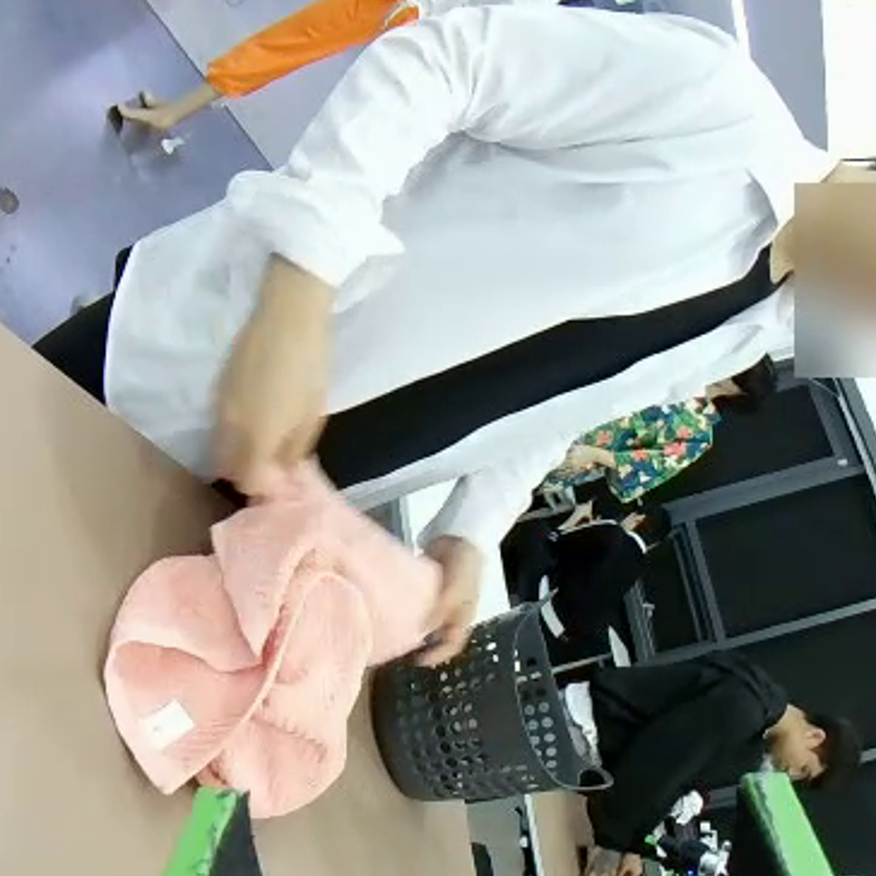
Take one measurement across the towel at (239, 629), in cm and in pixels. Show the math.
Real size ~ 21.1 cm
Opposite edges: (159, 564), (347, 717)
Size in the image = sqrt((347 - 159)**2 + (717 - 564)**2) = 242 px
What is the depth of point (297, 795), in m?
0.729
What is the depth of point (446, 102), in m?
0.626
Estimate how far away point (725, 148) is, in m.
0.702
